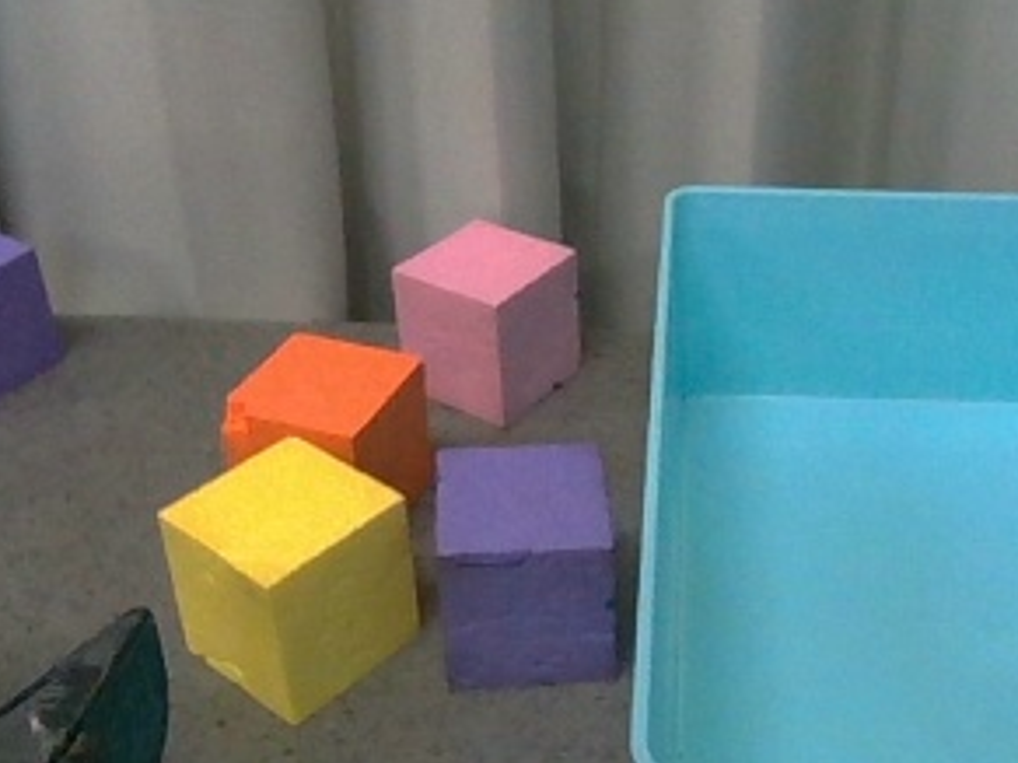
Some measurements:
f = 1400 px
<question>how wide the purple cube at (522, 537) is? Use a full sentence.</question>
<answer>The purple cube at (522, 537) measures 0.056 m across.</answer>
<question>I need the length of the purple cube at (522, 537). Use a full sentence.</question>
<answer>The maximum extent of the purple cube at (522, 537) is roughly 0.079 m.</answer>
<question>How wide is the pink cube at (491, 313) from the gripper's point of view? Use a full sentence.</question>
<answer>The pink cube at (491, 313) is roughly 0.083 m across.</answer>
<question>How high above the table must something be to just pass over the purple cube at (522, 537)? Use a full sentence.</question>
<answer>The top of the purple cube at (522, 537) is 0.065 m above the table.</answer>
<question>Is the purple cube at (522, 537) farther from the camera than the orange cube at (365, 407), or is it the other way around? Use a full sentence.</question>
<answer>As for the purple cube at (522, 537) and the orange cube at (365, 407), the farther away is the orange cube.</answer>
